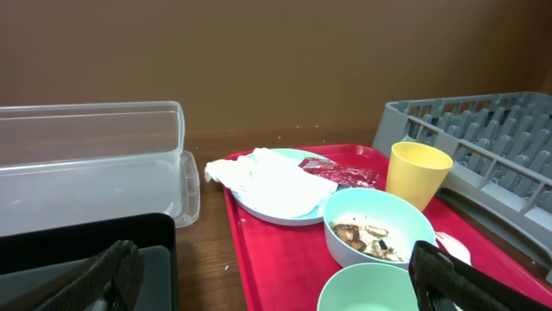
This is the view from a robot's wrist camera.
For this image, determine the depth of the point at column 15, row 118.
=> 391 mm
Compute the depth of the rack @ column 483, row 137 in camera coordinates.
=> 604 mm
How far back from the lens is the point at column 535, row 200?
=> 319 mm
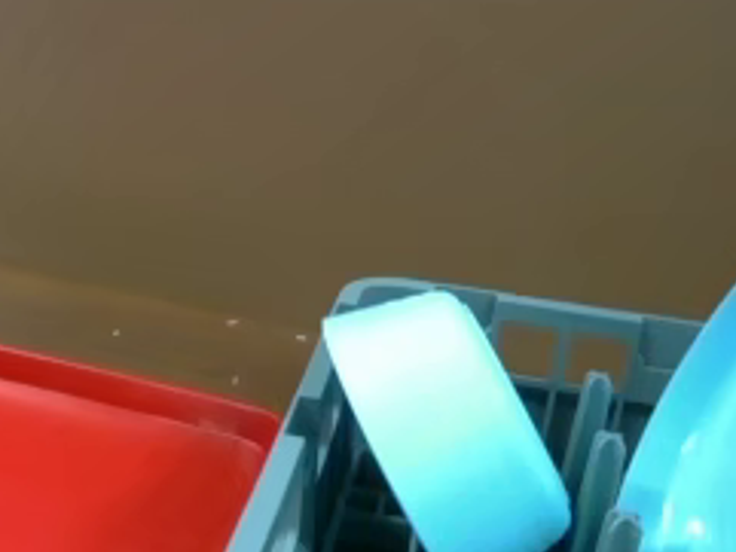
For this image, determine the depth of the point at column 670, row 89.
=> 568 mm
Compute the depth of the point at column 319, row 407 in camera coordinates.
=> 345 mm
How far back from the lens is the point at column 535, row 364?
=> 471 mm
